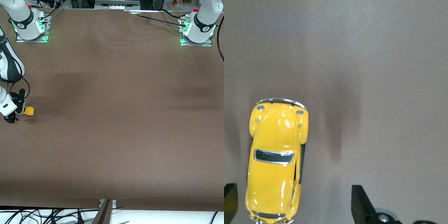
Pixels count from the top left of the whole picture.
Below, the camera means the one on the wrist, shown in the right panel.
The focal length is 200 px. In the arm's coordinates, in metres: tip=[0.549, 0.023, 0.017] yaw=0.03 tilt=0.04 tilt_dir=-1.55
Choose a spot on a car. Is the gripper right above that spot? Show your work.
Car: at (276, 167)
Going straight down, the gripper lands at: (296, 189)
Error right in the picture: about -0.012 m
Error up in the picture: about 0.025 m
Picture right, in the arm's axes = (cos(yaw), sin(yaw)) = (cos(0.03), sin(0.03)) = (1.000, 0.030)
Picture up, in the arm's axes = (-sin(yaw), cos(yaw)) = (-0.030, 1.000)
Move = error right * picture right + error up * picture up = -0.012 * (1.000, 0.030) + 0.025 * (-0.030, 1.000) = (-0.013, 0.025) m
New position = tip + move = (0.549, 0.023) + (-0.013, 0.025) = (0.536, 0.048) m
Length of the move = sqrt((-0.013)^2 + 0.025^2) = 0.028 m
Lined up (within 0.02 m)? 0.028 >= 0.02, so no
